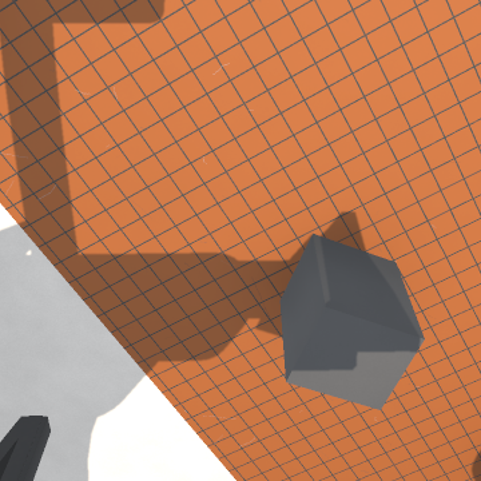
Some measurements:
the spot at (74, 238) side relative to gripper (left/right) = Left
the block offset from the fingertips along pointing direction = 10.2 cm
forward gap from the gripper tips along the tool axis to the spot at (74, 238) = 15.7 cm
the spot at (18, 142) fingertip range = 19.3 cm
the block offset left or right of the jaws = 1.9 cm to the right
